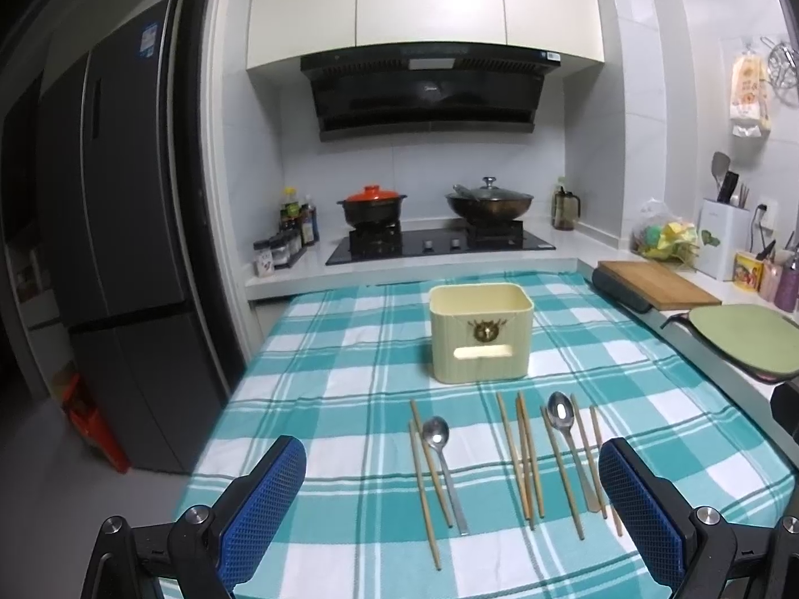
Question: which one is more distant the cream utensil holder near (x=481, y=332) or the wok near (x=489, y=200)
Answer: wok

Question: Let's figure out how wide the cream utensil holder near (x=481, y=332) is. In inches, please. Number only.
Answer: 6.1

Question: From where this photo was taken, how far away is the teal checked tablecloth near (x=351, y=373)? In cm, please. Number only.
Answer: 60.1

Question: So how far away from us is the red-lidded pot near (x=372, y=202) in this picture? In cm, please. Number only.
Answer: 108.5

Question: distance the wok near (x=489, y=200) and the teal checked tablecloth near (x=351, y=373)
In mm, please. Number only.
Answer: 768

